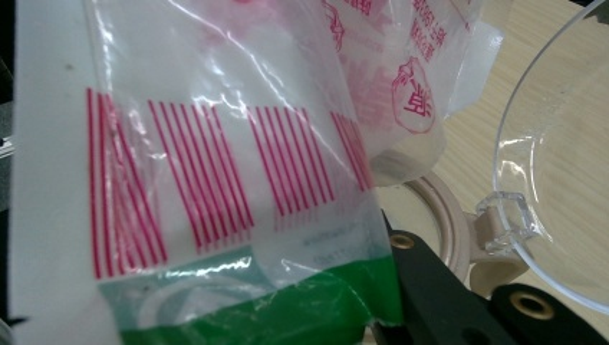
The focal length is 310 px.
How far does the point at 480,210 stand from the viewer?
10.3cm

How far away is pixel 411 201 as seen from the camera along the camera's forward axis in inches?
4.99

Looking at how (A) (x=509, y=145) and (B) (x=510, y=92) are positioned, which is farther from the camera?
(B) (x=510, y=92)

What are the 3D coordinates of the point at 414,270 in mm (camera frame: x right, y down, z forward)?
(24, 21, 68)

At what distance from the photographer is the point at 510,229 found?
0.11 metres

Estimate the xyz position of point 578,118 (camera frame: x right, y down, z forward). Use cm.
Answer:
(23.9, -4.7, 27.0)

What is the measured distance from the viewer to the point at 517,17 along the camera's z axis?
36.2cm

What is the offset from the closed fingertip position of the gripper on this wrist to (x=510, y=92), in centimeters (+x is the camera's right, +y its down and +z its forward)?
(18.5, -8.1, 17.9)

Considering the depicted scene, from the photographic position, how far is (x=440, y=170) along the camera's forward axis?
0.24m

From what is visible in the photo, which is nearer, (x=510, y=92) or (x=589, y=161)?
(x=589, y=161)

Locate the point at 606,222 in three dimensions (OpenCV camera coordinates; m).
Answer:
(0.210, 0.035, 0.215)

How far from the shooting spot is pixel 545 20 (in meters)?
0.36

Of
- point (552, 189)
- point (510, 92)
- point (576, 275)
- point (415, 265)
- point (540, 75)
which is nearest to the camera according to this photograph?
point (415, 265)

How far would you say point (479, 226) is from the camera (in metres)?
0.10

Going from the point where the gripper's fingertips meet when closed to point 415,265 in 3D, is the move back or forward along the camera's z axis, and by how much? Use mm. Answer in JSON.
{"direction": "back", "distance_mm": 43}

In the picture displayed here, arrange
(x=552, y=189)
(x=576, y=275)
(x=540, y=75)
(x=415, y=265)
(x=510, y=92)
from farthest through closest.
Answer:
(x=510, y=92) → (x=552, y=189) → (x=576, y=275) → (x=540, y=75) → (x=415, y=265)

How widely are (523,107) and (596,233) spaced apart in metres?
0.17

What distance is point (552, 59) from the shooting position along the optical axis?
0.318 ft

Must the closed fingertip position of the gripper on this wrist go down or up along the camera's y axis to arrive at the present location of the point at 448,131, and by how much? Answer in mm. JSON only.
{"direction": "up", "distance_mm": 41}

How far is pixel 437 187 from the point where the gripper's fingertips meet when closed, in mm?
42

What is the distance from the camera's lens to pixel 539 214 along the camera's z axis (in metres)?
0.22

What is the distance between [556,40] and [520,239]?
0.206 ft

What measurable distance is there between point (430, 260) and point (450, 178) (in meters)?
0.19

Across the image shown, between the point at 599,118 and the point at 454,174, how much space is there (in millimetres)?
150

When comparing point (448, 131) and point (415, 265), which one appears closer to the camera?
point (415, 265)
